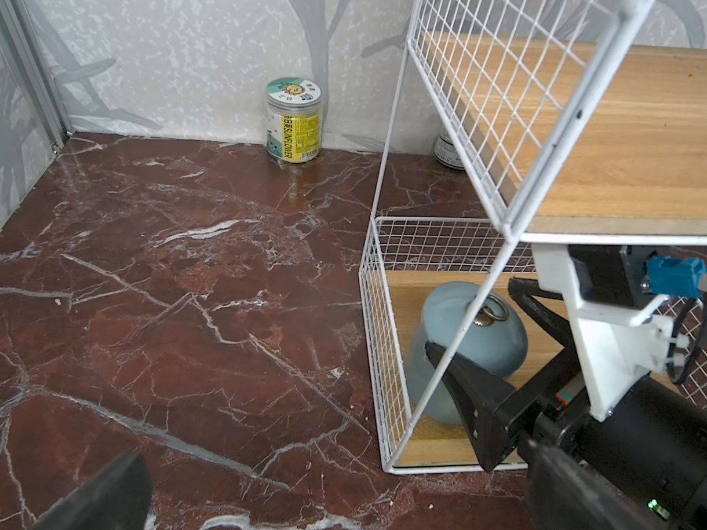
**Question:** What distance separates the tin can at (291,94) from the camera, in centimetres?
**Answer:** Approx. 53.4 centimetres

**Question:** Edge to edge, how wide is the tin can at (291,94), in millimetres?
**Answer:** Approx. 75 millimetres

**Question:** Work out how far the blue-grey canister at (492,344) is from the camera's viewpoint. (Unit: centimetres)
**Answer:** Approx. 27.9 centimetres

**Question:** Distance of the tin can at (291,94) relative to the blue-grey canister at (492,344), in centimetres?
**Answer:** Approx. 40.7 centimetres

